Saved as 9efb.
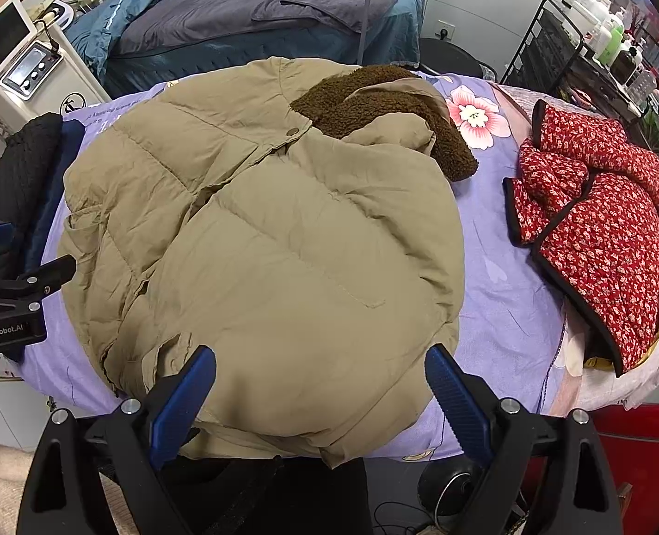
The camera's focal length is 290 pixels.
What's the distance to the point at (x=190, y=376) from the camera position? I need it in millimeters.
Roughly 88 millimeters

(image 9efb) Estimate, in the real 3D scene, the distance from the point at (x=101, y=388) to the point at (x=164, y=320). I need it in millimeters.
Roughly 275 millimeters

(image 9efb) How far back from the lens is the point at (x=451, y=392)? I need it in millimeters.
Roughly 91 millimeters

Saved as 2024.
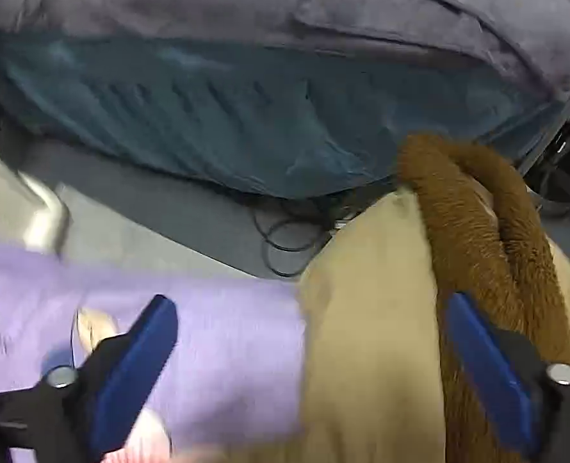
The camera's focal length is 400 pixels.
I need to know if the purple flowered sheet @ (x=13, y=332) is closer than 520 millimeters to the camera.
Yes

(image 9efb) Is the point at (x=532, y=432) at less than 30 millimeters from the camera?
No

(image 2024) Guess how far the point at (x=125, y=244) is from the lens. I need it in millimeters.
Roughly 962 millimeters

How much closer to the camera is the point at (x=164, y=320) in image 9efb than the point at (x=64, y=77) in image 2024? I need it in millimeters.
542 millimeters

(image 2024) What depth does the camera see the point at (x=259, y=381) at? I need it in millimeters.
Roughly 231 millimeters

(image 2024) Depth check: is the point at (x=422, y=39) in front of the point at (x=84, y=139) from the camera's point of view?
Yes

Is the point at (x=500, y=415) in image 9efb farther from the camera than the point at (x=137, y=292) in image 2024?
No

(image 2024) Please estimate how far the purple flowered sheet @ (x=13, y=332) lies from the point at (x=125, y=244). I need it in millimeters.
Roughly 745 millimeters

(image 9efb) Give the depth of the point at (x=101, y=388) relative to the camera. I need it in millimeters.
Roughly 282 millimeters

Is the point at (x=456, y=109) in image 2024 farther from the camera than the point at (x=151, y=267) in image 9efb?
Yes

